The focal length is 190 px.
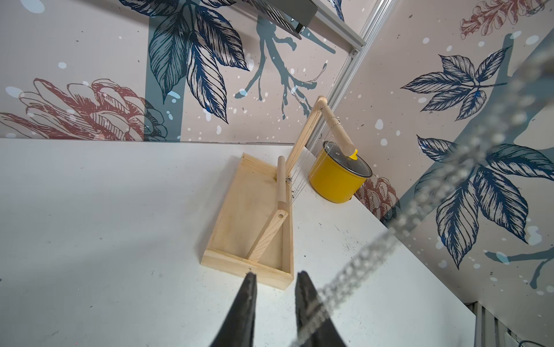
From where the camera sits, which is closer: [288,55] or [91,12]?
[91,12]

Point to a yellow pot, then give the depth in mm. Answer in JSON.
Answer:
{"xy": [336, 180], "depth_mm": 571}

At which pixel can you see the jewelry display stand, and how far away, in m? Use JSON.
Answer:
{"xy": [245, 216], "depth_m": 0.424}

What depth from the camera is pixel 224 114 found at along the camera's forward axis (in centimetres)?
60.2

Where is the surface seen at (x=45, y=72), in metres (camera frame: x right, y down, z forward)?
(-0.407, -0.160, 0.343)

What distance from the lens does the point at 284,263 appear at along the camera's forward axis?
1.178 ft

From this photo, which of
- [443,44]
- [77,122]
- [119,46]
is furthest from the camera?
[443,44]

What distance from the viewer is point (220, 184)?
18.42 inches

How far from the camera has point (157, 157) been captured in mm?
450

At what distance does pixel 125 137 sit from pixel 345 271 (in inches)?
23.39

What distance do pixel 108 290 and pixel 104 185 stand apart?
0.180 m

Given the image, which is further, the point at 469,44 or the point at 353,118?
the point at 353,118

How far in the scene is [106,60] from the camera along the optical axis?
38.0 centimetres

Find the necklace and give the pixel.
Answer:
(372,253)

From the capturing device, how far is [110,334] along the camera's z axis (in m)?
0.217

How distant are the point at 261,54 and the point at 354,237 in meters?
0.547

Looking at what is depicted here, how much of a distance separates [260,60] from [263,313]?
570 millimetres

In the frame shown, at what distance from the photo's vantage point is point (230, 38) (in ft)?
1.597

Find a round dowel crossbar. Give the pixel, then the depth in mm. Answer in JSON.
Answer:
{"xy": [336, 126], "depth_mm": 313}

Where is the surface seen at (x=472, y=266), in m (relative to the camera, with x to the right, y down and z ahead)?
(0.553, 0.253, 0.545)

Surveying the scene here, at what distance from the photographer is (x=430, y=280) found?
0.528 m
